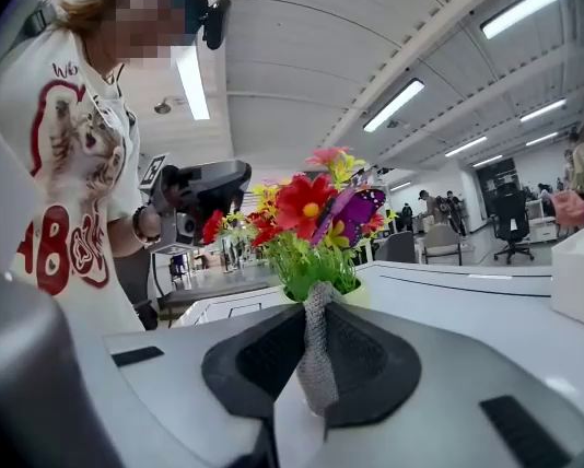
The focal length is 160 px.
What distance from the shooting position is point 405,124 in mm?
2249

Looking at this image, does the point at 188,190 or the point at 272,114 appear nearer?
the point at 188,190

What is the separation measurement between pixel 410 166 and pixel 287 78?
4.17 meters

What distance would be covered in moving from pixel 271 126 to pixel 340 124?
1298 millimetres

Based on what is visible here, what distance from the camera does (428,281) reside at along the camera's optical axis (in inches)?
10.76

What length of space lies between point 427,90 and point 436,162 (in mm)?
2930

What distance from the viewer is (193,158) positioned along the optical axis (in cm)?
321.0

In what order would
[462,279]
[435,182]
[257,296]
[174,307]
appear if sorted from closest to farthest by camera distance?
[462,279] < [257,296] < [174,307] < [435,182]

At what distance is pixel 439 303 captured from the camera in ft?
0.61

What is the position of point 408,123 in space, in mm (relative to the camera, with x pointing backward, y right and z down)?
(-2548, 2449, -2398)

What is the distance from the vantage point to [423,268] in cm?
35.6

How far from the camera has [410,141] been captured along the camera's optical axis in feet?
9.89

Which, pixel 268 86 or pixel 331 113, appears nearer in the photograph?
pixel 268 86

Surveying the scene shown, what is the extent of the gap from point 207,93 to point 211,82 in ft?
0.68

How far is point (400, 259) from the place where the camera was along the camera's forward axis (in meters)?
1.34

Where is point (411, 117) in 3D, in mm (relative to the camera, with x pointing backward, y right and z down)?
(-2353, 2392, -2395)

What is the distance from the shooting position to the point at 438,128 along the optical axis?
2337 mm

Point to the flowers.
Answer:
(312, 218)
